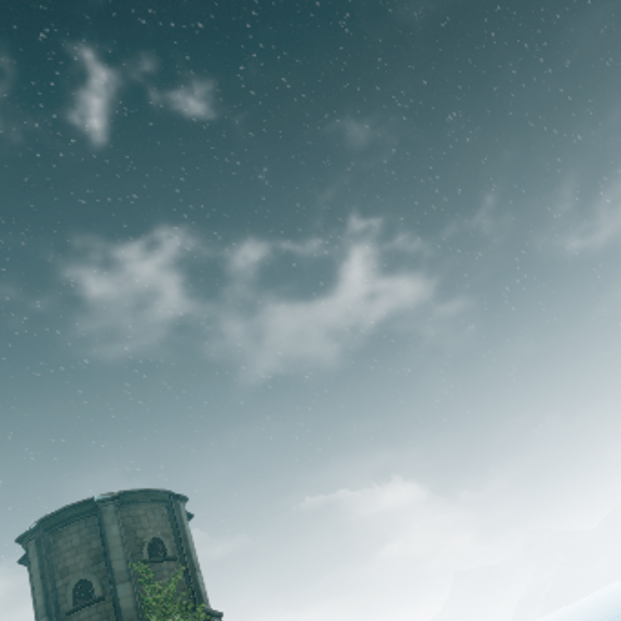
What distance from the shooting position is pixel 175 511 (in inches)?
1045

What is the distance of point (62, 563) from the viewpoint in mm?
23975

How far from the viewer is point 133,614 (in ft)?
72.7

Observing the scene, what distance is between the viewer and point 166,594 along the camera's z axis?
76.2 ft

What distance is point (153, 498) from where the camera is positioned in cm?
2613

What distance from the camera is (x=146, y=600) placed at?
22568 mm

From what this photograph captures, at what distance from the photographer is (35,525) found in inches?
976

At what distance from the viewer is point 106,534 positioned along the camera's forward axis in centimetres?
2399

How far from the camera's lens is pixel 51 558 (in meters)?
24.3
